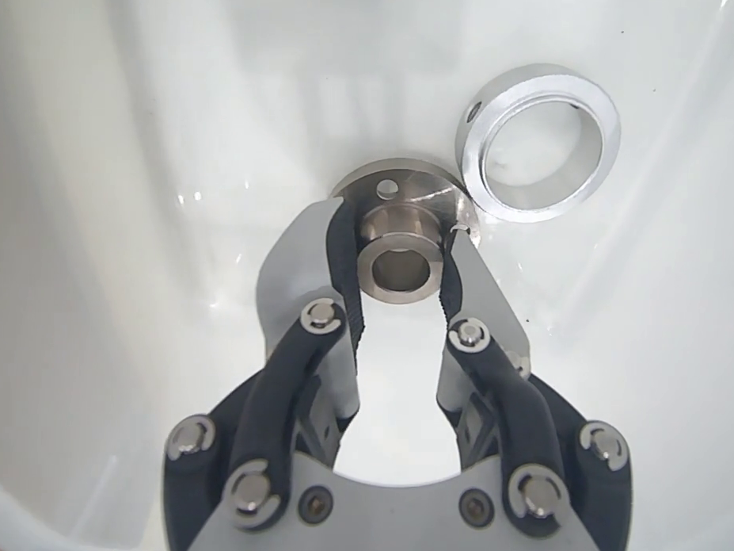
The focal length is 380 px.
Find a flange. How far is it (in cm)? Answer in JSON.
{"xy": [406, 205], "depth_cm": 12.9}
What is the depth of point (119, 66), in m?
0.110
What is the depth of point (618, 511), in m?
0.062
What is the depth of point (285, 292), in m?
0.097
